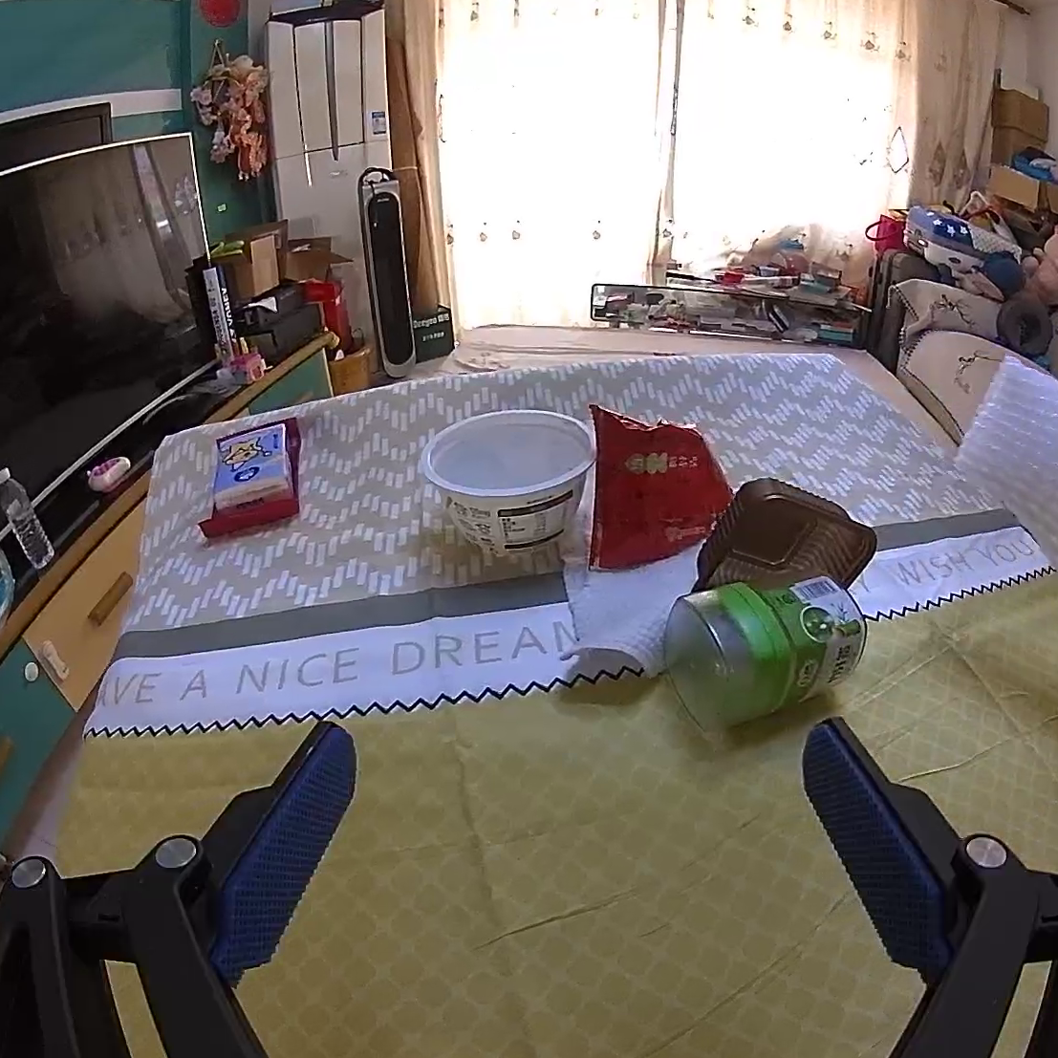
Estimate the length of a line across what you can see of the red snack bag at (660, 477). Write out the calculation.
Physical span ≈ 7.0 cm
Edge pixels: (660, 422), (661, 559)
Span in the image = √((661 - 660)² + (559 - 422)²) = 137 px
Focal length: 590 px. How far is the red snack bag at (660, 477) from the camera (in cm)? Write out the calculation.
Distance from the camera = focal length × physical span / span in the image = 590 × 7.0 / 137 = 30.1 cm
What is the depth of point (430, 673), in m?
0.255
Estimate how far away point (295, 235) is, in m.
1.973
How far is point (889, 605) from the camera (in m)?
0.284
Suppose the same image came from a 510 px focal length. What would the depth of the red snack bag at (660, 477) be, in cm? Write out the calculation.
Distance from the camera = focal length × physical span / span in the image = 510 × 7.0 / 137 = 26.1 cm
